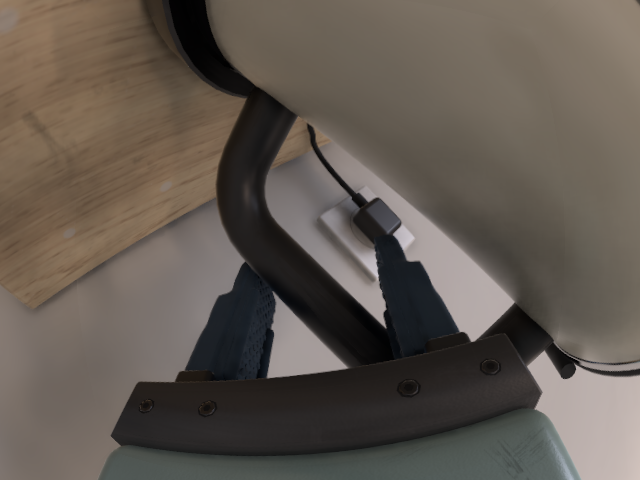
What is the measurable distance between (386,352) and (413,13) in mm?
112

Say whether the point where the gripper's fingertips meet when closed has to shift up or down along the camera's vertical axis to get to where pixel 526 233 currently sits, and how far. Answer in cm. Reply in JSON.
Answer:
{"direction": "up", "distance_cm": 1.7}

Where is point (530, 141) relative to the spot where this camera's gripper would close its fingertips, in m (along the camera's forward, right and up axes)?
(-0.103, 0.040, 0.035)

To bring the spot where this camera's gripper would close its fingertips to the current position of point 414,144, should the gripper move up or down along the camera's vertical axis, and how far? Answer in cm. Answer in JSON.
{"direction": "up", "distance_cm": 3.9}

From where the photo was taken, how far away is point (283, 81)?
0.287 ft

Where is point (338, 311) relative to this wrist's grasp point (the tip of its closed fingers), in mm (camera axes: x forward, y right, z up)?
(-34, 6, -12)

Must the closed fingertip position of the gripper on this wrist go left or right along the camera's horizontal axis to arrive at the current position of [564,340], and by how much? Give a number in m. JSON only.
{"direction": "right", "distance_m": 0.081}

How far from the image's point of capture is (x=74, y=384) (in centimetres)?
15.6

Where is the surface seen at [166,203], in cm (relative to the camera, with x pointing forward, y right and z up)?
(21.4, -11.6, 2.7)

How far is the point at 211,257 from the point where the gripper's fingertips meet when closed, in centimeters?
13.1

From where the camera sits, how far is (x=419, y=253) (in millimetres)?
340

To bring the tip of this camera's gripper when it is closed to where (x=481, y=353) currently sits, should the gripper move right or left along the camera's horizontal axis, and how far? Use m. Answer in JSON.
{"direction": "right", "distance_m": 0.033}

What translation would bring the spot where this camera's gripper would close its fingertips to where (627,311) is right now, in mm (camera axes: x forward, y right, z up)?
(-103, 77, -2)

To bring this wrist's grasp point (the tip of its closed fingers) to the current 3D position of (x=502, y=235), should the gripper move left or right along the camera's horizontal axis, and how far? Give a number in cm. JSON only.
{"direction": "right", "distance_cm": 4.5}

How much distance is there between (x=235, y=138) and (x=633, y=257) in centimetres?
13.8

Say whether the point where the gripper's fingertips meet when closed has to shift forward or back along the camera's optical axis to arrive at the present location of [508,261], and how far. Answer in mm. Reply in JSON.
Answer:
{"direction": "back", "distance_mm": 78}

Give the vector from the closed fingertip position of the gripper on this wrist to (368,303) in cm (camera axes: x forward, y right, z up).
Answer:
(13.0, 4.4, -4.3)

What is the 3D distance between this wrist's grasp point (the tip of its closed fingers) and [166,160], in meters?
0.12

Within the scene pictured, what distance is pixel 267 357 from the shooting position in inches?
4.65

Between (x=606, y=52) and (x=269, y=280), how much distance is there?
12.9 cm
